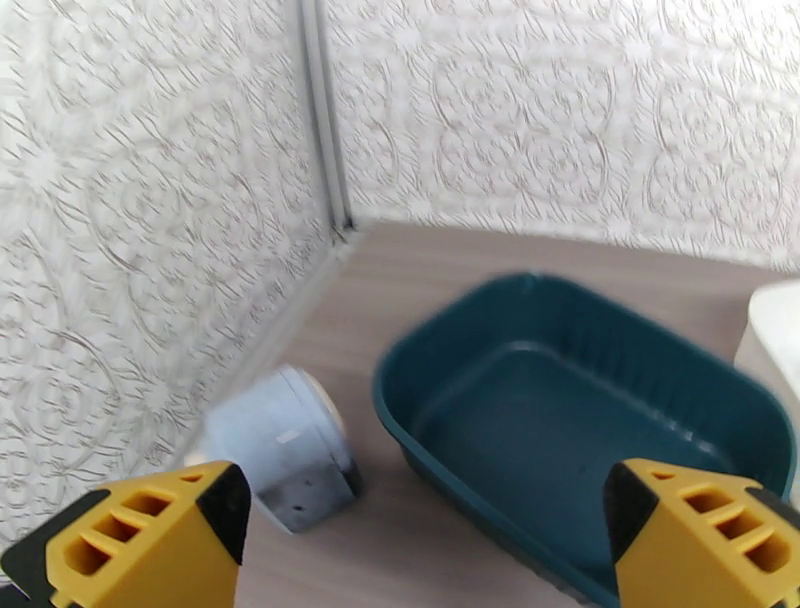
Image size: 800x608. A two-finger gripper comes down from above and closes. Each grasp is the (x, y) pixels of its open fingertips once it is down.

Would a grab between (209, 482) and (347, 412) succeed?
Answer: Yes

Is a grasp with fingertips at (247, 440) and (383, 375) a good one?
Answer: No

